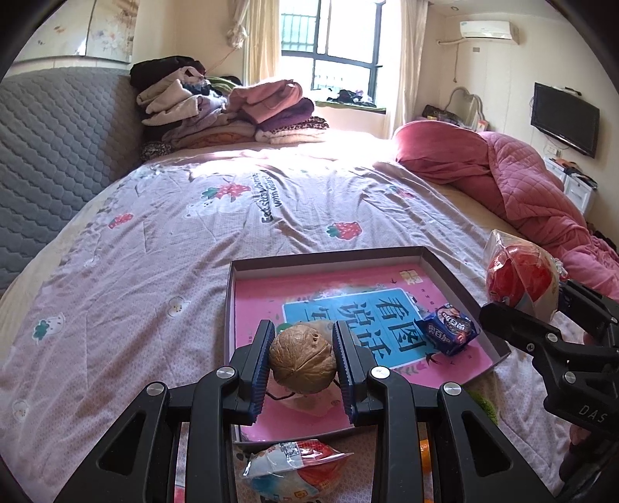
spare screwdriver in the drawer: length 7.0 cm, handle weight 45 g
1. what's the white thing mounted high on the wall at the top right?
it's an air conditioner unit.
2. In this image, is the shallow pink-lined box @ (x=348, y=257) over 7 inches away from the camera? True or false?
True
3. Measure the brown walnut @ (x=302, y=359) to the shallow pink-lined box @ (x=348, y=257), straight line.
Around 10.5 inches.
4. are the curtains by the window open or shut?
they're open, pulled to the sides of the window.
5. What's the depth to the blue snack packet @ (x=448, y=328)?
Roughly 8.9 inches from the viewpoint.
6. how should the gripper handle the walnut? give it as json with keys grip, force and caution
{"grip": "pinch it from both sides around its middle", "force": "firm but moderate", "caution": "it's round and can roll or slip out"}
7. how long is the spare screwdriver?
7.0 cm
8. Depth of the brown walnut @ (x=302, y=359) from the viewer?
Depth: 3.5 inches.
